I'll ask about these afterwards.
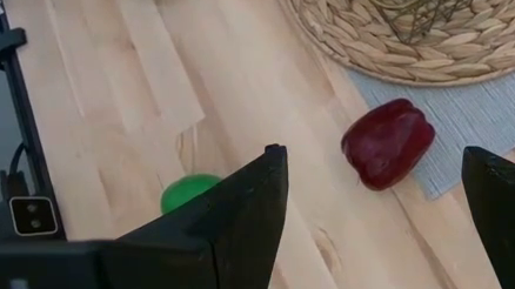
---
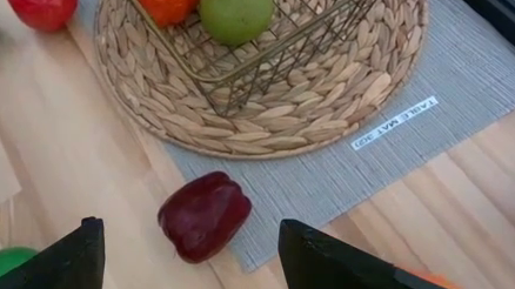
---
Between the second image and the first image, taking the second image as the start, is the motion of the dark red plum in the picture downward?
no
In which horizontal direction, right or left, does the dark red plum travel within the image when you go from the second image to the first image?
right
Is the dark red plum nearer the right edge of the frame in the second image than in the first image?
no
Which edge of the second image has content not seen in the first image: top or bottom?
top
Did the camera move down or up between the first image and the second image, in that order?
up
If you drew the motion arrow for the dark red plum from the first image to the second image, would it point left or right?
left
